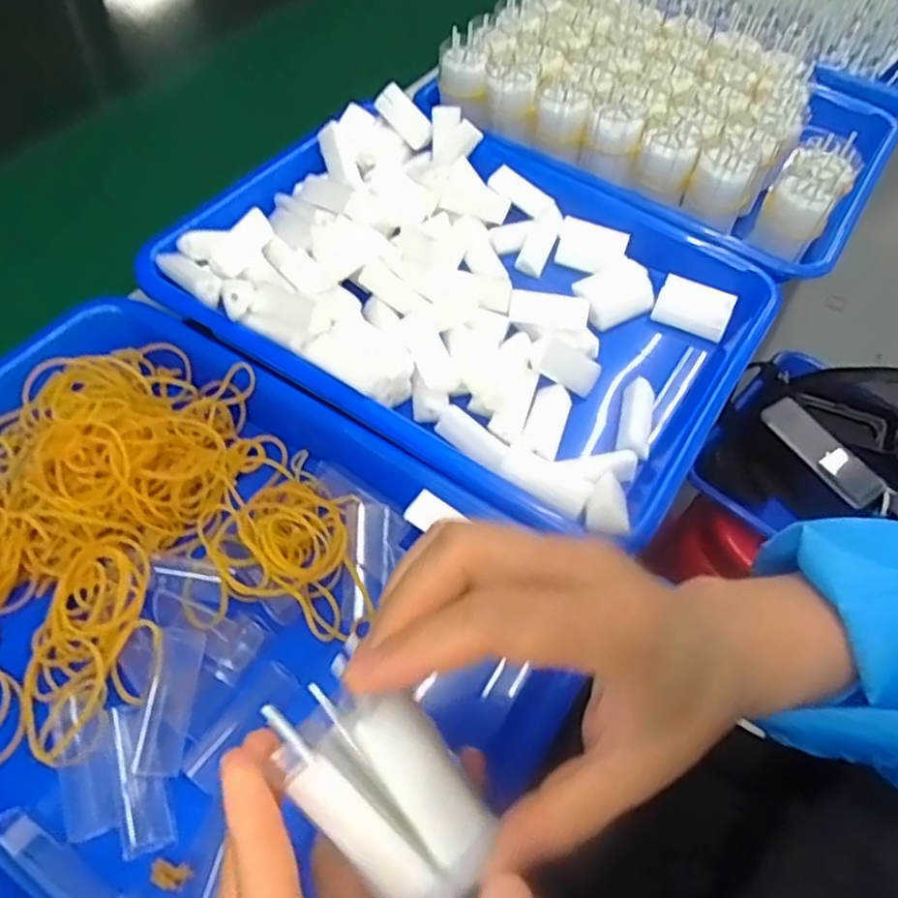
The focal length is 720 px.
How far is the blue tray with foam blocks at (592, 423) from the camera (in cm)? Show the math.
Edge pixels: (143, 245), (658, 525)
True size ≈ 36.4 cm
Size in the image = √((658 - 143)² + (525 - 245)²) = 586 px
Distance from the camera = focal length · true size / size in the image = 720 · 36.4 / 586 = 44.7 cm
